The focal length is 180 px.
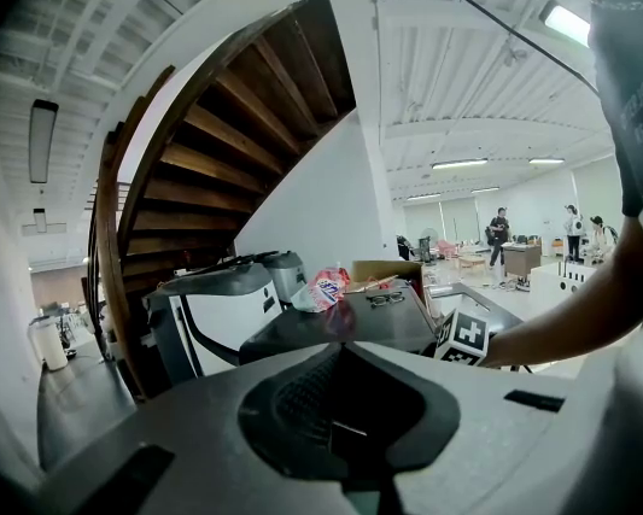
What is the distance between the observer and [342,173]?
5.855ft

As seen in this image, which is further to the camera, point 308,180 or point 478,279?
point 478,279

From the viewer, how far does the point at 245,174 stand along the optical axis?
160.5 centimetres

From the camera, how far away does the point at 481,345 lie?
20.0cm

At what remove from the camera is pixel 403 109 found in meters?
1.734

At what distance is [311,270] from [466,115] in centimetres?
301.8

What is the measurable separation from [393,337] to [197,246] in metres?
2.041

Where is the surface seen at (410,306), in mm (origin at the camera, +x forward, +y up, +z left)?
(629, -190, -334)

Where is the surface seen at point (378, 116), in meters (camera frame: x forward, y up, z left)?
(1.551, 1.472, -0.559)

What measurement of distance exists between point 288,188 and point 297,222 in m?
0.384

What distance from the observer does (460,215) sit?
440.4cm

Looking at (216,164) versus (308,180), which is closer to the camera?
(216,164)

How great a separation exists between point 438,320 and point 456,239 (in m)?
4.931

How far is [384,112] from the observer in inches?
60.56

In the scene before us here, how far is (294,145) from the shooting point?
1671 mm

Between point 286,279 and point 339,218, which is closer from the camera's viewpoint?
point 286,279

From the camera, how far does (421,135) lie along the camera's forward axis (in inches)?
80.31

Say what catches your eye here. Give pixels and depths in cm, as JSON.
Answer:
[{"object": "machine", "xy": [284, 275], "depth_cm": 151.0}]
